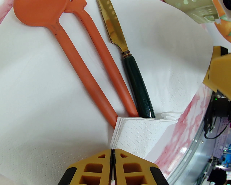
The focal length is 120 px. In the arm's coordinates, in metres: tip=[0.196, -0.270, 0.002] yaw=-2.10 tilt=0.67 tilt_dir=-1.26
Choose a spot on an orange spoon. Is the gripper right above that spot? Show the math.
Orange spoon: pixel (39, 12)
Where the gripper would land: (106, 149)
Gap right in the picture ≈ -0.058 m
Gap up in the picture ≈ 0.098 m
Picture right, in the arm's axes = (cos(yaw), sin(yaw)) = (cos(-2.10), sin(-2.10)) = (-0.505, -0.863)
Picture up, in the arm's axes = (-sin(yaw), cos(yaw)) = (0.863, -0.505)
Move = gap right · picture right + gap up · picture up = -0.058 · (-0.505, -0.863) + 0.098 · (0.863, -0.505) = (0.114, 0.001) m
Goal = tip + move = (0.196, -0.270) + (0.114, 0.001) = (0.310, -0.269) m
Distance to move = √(0.114² + 0.001²) = 0.114 m
Lined up (within 0.02 m)? 0.114 ≥ 0.02, so no
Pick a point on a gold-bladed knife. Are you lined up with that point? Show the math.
Gold-bladed knife: pixel (139, 86)
Where the gripper would land: (106, 149)
Gap right in the picture ≈ 0.024 m
Gap up in the picture ≈ 0.051 m
Picture right, in the arm's axes = (cos(yaw), sin(yaw)) = (cos(-2.10), sin(-2.10)) = (-0.505, -0.863)
Picture up, in the arm's axes = (-sin(yaw), cos(yaw)) = (0.863, -0.505)
Move = gap right · picture right + gap up · picture up = 0.024 · (-0.505, -0.863) + 0.051 · (0.863, -0.505) = (0.032, -0.046) m
Goal = tip + move = (0.196, -0.270) + (0.032, -0.046) = (0.228, -0.316) m
Distance to move = √(0.032² + (-0.046)²) = 0.056 m
Lined up (within 0.02 m)? 0.056 ≥ 0.02, so no
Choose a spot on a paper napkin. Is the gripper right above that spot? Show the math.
Paper napkin: pixel (45, 108)
Where the gripper would land: (106, 149)
Gap right in the picture ≈ -0.045 m
Gap up in the picture ≈ 0.036 m
Picture right, in the arm's axes = (cos(yaw), sin(yaw)) = (cos(-2.10), sin(-2.10)) = (-0.505, -0.863)
Picture up, in the arm's axes = (-sin(yaw), cos(yaw)) = (0.863, -0.505)
Move = gap right · picture right + gap up · picture up = -0.045 · (-0.505, -0.863) + 0.036 · (0.863, -0.505) = (0.054, 0.021) m
Goal = tip + move = (0.196, -0.270) + (0.054, 0.021) = (0.250, -0.249) m
Distance to move = √(0.054² + 0.021²) = 0.058 m
Lined up (within 0.02 m)? 0.058 ≥ 0.02, so no
